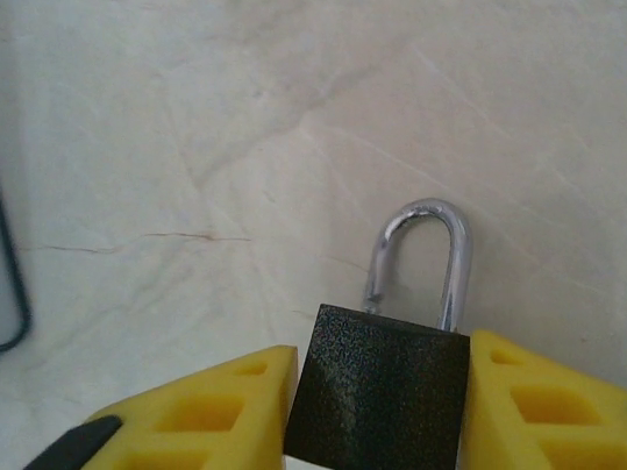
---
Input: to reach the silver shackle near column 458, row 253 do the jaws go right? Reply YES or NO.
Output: YES
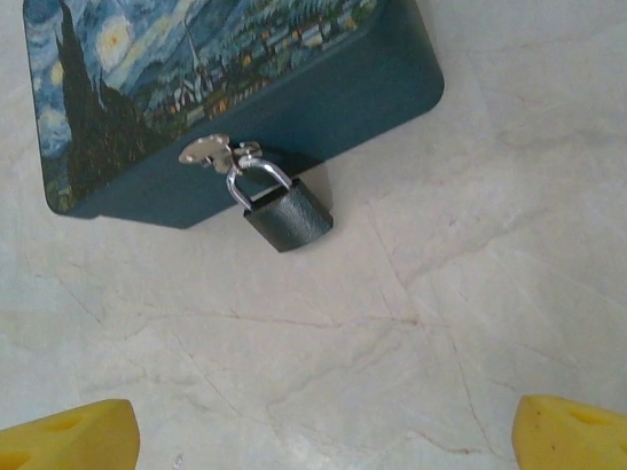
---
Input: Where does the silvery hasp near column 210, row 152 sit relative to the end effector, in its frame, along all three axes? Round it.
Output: 4 centimeters to the left, 3 centimeters up and 11 centimeters forward, relative to the hand.
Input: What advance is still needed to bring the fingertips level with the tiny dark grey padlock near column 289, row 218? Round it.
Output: About 12 centimeters.
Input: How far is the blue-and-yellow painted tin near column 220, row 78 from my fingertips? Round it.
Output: The blue-and-yellow painted tin near column 220, row 78 is 12 centimeters away.
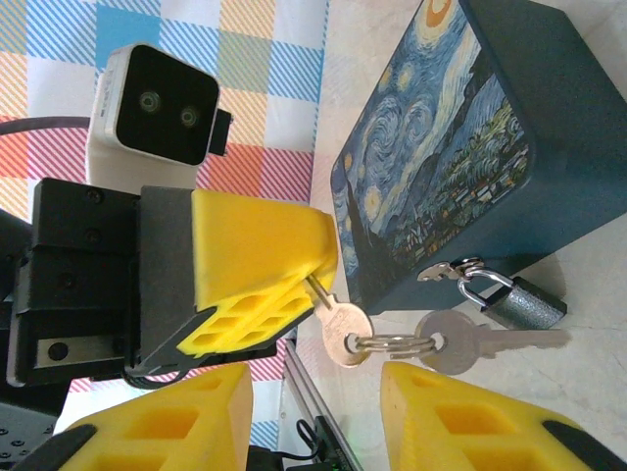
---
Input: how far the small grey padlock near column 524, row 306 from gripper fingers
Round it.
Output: 15 centimeters.
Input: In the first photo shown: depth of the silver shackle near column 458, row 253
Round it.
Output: Roughly 11 centimeters.
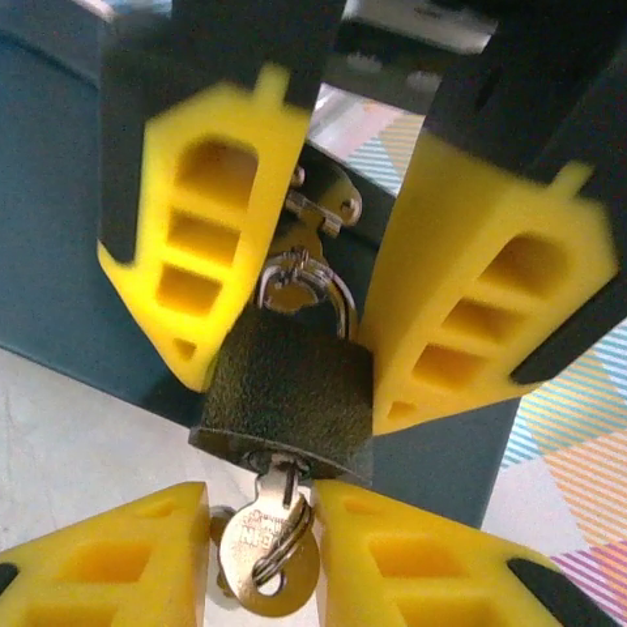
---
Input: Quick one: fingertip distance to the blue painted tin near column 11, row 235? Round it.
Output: 8 centimeters from the fingertips.
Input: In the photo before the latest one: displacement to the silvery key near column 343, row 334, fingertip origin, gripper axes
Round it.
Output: 1 centimeter to the right, 0 centimeters up and 1 centimeter forward, gripper frame.
